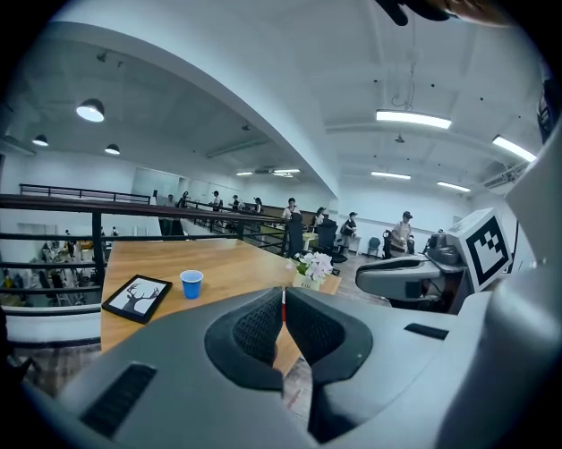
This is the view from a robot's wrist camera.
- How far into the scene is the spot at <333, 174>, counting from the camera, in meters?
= 4.32
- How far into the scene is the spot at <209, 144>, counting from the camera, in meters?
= 4.37
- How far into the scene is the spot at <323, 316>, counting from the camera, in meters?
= 0.07
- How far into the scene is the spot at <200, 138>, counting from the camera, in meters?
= 3.87
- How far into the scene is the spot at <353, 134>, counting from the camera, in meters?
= 2.94
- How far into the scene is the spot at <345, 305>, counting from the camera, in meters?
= 0.07
